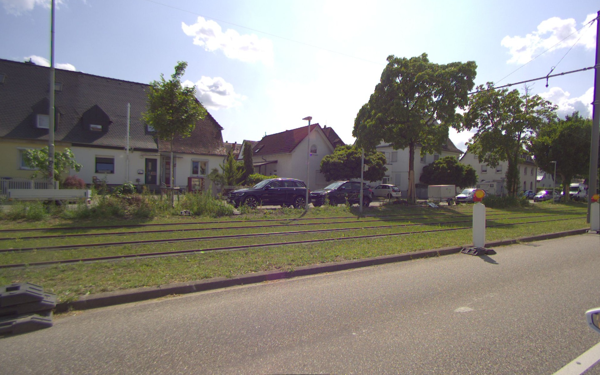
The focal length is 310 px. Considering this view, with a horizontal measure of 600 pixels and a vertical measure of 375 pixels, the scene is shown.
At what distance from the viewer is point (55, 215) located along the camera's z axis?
10881mm

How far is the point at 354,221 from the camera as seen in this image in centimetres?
1291

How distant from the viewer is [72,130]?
22993 mm

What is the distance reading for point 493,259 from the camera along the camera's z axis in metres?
6.94

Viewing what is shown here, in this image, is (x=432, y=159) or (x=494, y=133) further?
(x=432, y=159)

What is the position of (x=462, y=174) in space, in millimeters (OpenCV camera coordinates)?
(20953, -1915, 40184)

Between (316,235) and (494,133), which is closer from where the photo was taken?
(316,235)

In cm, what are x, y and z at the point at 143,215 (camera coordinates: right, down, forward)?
(-612, 94, 1190)

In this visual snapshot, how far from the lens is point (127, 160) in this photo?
24412 mm

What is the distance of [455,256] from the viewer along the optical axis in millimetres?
6875

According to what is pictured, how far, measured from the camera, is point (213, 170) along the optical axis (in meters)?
23.1

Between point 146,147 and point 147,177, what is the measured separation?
241cm

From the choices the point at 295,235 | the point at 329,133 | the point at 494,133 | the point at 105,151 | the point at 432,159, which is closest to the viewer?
the point at 295,235

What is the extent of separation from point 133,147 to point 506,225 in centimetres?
2509

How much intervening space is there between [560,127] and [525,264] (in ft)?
145

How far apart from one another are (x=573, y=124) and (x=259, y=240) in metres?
46.9

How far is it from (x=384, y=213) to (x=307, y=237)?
913 cm

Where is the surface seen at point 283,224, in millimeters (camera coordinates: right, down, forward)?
(-709, 1231, 11410)

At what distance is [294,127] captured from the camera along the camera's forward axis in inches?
1458

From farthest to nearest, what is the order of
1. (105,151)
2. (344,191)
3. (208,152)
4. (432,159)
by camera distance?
(432,159)
(208,152)
(105,151)
(344,191)

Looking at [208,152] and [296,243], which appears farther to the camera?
[208,152]

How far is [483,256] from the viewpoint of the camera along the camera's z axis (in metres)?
7.26

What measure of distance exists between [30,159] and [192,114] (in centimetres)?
1145
